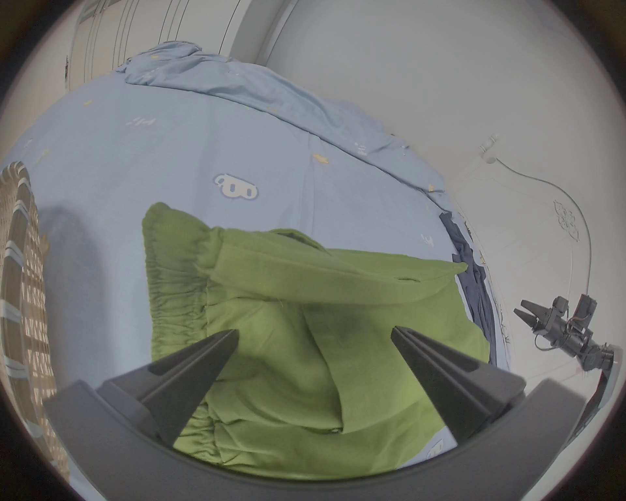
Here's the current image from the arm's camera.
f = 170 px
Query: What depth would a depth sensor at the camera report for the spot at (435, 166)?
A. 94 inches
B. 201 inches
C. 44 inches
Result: C
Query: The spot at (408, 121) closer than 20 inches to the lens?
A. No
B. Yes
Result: A
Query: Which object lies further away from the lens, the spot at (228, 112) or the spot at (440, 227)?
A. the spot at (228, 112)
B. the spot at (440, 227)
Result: B
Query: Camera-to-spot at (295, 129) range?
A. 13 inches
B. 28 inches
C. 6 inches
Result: A
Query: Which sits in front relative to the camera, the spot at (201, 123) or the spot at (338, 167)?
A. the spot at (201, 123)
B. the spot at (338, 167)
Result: A
